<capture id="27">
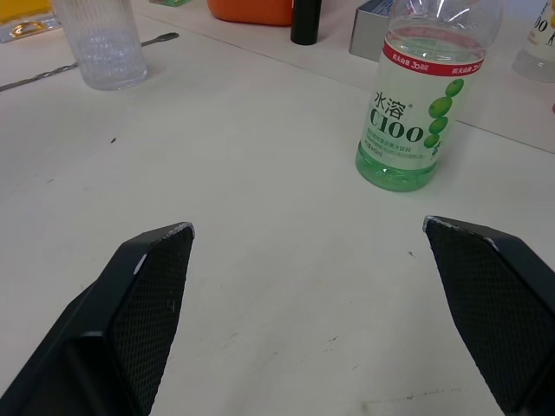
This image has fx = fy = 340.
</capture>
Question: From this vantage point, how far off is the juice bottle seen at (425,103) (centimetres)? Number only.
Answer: 21.6

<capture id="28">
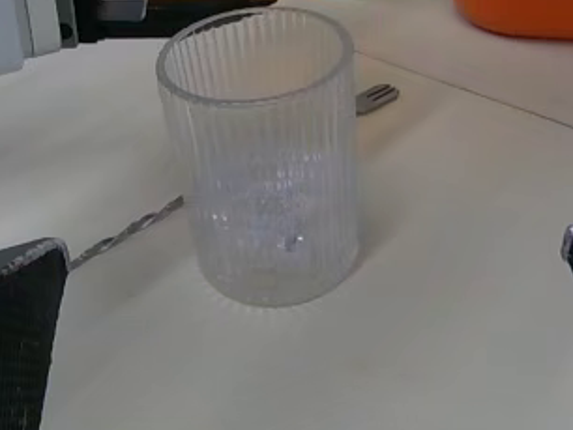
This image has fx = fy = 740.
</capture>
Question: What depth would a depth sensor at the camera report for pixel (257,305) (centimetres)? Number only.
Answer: 28.8

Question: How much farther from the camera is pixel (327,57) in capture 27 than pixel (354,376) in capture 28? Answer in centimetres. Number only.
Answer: 17.4

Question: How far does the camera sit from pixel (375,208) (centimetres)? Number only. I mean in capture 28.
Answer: 32.6

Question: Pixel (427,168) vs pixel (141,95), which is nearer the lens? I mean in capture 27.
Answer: pixel (427,168)

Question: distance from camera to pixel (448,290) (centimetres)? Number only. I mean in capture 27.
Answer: 9.2

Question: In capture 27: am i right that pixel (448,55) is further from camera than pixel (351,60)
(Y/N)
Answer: N.

